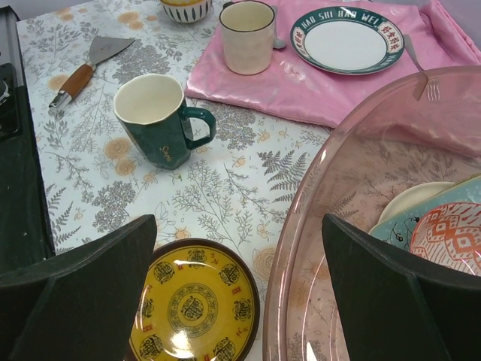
[request] The dark green mug lands on which side, left or right, if the image is flipped side-to-side?
Options: right | left
[reply] right
[request] If the dark green mug slid sideways at a constant speed, which way, left or right, would get it out of the photo sooner?
Options: left | right
[reply] left
